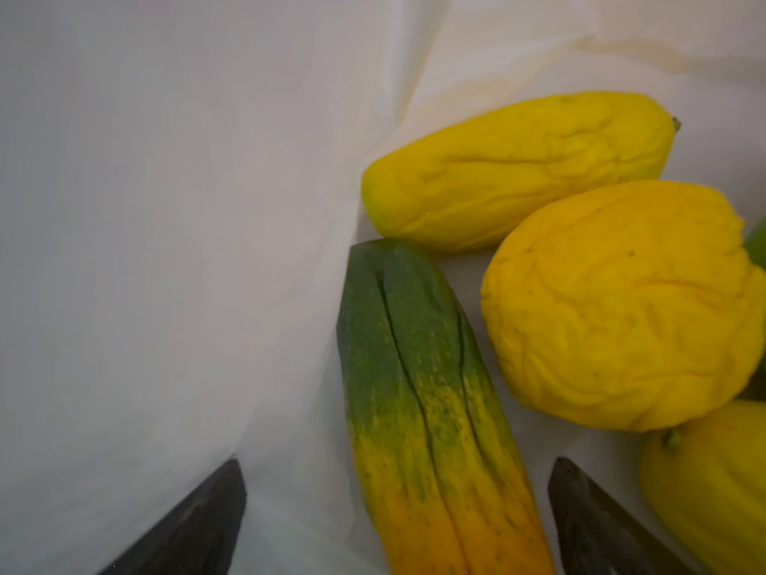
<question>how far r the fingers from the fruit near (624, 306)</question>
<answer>It's 74 millimeters.</answer>
